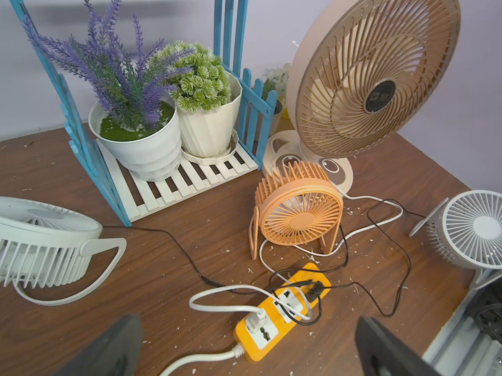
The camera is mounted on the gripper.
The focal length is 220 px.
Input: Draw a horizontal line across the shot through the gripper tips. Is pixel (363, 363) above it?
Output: No.
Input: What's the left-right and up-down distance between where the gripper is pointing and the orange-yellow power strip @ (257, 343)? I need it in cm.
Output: Right: 1.6 centimetres and down: 20.7 centimetres.
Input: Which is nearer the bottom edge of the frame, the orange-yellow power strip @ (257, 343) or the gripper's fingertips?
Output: The orange-yellow power strip @ (257, 343).
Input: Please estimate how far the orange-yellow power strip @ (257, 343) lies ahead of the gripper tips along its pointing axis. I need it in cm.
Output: Around 11.2 centimetres.
